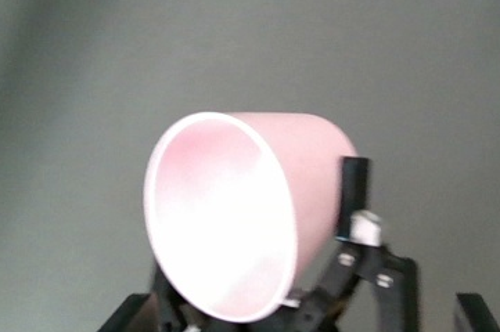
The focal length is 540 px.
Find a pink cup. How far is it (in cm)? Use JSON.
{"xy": [247, 212], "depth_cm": 26.4}
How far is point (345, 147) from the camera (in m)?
0.25
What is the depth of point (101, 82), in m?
0.71
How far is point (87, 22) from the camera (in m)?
0.68
